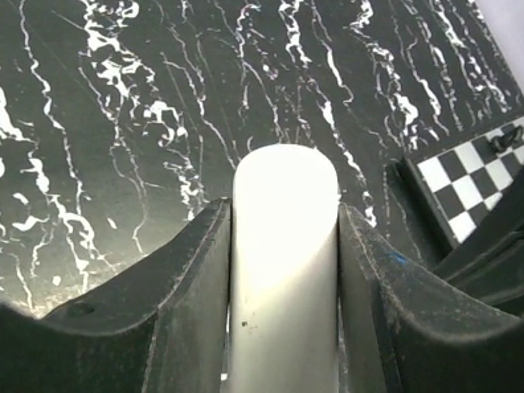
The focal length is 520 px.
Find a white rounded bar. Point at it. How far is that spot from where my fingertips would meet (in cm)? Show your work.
Where the fingertips would meet: at (284, 217), depth ≈ 14.9 cm
White rounded bar: at (283, 364), depth ≈ 12.5 cm
Ahead = object depth − fingertip depth = 12.5 − 14.9 = -2.4 cm
Right of the fingertips ≈ 0.0 cm
Down from the fingertips ≈ 3.3 cm
Straight-line distance = √(ahead² + right² + down²) = √((-2.4)² + 0.0² + 3.3²) = 4.1 cm
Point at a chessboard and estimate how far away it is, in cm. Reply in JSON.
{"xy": [457, 179], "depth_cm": 60.8}
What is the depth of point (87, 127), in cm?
43.7
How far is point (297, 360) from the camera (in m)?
0.125
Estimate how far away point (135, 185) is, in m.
0.437
